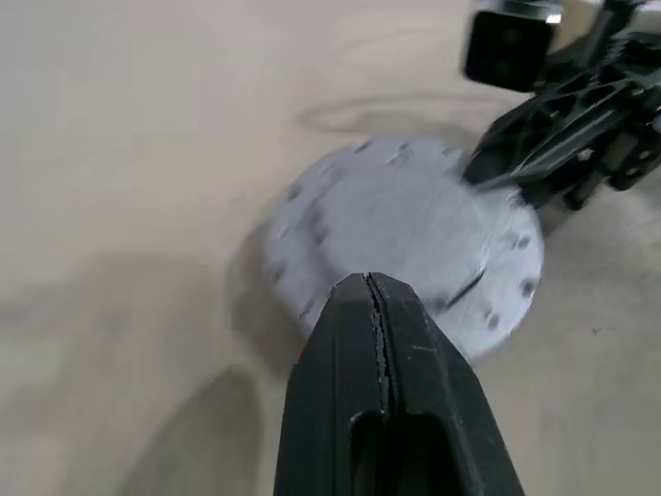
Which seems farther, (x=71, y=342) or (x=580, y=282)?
(x=580, y=282)

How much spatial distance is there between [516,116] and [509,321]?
7.2cm

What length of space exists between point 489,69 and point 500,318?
121mm

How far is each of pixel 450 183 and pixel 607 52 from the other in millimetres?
86

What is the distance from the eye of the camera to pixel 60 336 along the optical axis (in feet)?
0.476

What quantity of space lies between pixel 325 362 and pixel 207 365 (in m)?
0.088

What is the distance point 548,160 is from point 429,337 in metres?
0.094

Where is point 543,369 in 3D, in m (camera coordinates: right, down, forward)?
(0.076, 0.043, 0.145)

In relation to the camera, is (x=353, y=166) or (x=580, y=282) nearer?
(x=353, y=166)

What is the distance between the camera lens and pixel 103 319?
15.0 centimetres

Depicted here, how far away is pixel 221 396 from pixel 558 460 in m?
0.108

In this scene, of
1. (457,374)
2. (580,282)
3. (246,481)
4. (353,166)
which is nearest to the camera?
(457,374)

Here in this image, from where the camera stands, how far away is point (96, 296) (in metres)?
0.157

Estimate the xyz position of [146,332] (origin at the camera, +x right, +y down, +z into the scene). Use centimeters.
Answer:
(-6.7, 3.0, 14.8)

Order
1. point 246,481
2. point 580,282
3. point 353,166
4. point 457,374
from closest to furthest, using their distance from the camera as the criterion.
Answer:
point 457,374 < point 246,481 < point 353,166 < point 580,282

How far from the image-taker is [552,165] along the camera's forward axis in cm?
13.3

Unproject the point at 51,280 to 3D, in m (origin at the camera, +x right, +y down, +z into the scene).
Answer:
(-0.111, 0.013, 0.160)

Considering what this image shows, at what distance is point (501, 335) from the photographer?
11.3cm

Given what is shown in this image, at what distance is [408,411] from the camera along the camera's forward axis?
2.23 inches

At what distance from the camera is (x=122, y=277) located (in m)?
0.163

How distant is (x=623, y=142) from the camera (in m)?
0.150

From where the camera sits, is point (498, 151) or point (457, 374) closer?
point (457, 374)

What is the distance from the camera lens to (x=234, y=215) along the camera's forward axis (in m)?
0.189
